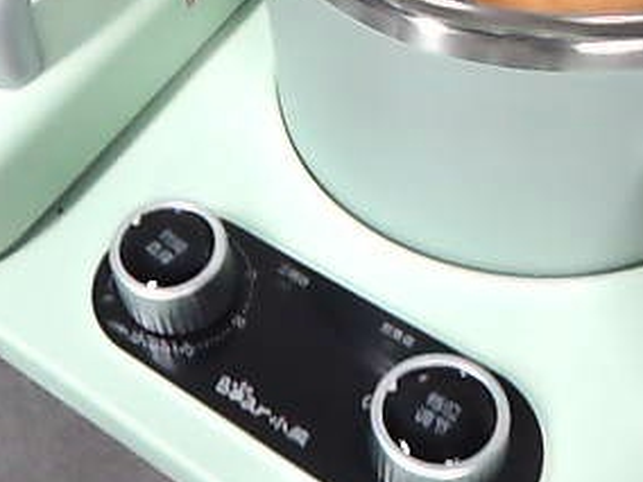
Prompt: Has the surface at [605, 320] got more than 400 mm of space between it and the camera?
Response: No

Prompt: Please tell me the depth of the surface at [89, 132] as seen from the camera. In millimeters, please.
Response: 310

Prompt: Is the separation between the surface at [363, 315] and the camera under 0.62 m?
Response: Yes

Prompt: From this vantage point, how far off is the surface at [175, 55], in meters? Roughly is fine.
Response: 0.33

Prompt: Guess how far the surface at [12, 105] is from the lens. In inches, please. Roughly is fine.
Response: 11

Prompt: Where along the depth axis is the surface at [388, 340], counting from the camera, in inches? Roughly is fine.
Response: 11

